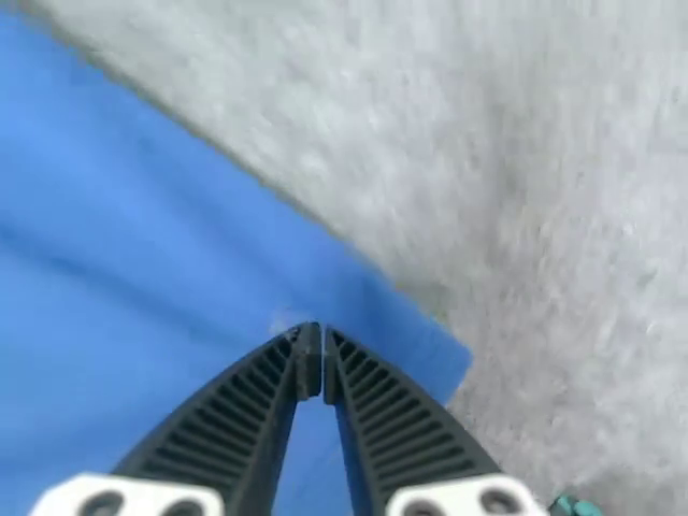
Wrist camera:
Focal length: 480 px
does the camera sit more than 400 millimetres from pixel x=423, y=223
No
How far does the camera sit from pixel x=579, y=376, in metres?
Roughly 0.207 metres.
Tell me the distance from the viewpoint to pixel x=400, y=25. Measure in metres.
0.172 metres from the camera.
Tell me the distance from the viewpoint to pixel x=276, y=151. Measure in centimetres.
Looks like 16.4 centimetres.
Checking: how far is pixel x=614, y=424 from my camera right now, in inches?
It's about 8.5 inches away.
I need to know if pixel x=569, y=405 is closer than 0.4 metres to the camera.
Yes
